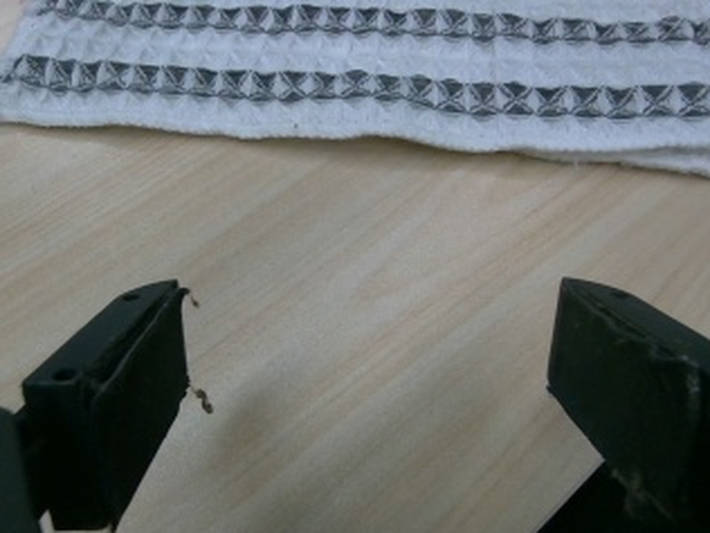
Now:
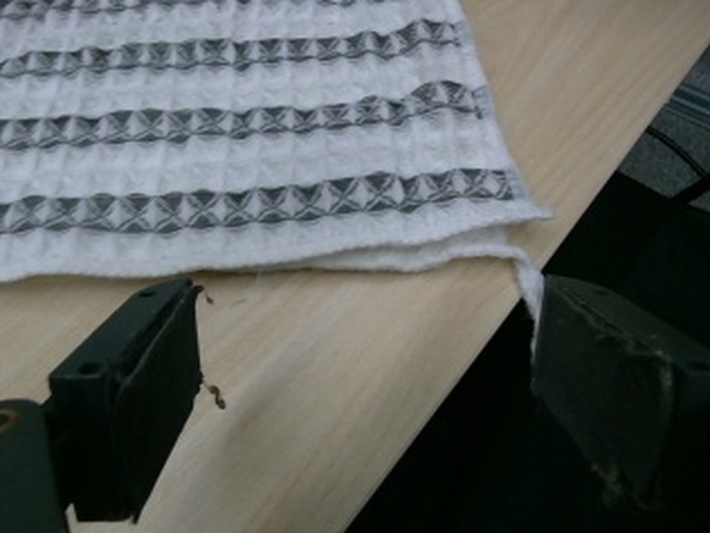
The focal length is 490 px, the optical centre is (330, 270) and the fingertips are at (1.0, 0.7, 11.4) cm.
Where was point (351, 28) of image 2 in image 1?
out of view
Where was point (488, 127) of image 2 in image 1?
out of view
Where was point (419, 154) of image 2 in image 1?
out of view
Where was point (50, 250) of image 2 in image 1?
[380, 116]
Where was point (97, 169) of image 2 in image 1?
[410, 55]
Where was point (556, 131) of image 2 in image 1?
out of view
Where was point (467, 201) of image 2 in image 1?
out of view
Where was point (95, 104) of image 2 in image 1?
[399, 2]
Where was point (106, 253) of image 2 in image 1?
[431, 124]
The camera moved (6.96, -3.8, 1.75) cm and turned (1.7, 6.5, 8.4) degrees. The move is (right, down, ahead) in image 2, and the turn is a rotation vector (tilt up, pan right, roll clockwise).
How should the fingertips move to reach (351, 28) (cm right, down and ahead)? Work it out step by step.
In image 1: out of view, so can't triangulate
Depth by eye ≈ 17.9 cm
Right of the camera = (x − centre x) × depth ÷ focal length = (351 − 330) × 17.9 ÷ 490 = 0.8 cm
Down from the camera = (y − centre y) × depth ÷ focal length = (28 − 270) × 17.9 ÷ 490 = -8.8 cm
From the fingertips = (right, down, depth) − fingertips = (0.8, -8.8, 17.9) − (1.0, 0.7, 11.4) = (-0.2, -9.5, 6.5) cm
Between the fingers? no
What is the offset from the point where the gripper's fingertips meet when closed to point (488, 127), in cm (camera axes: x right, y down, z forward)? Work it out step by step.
In image 1: out of view, so can't triangulate
Depth by eye ≈ 15.5 cm
Right of the camera = (x − centre x) × depth ÷ focal length = (488 − 330) × 15.5 ÷ 490 = 5.0 cm
Down from the camera = (y − centre y) × depth ÷ focal length = (127 − 270) × 15.5 ÷ 490 = -4.5 cm
From the fingertips = (right, down, depth) − fingertips = (5.0, -4.5, 15.5) − (1.0, 0.7, 11.4) = (4.0, -5.2, 4.1) cm
Between the fingers? no
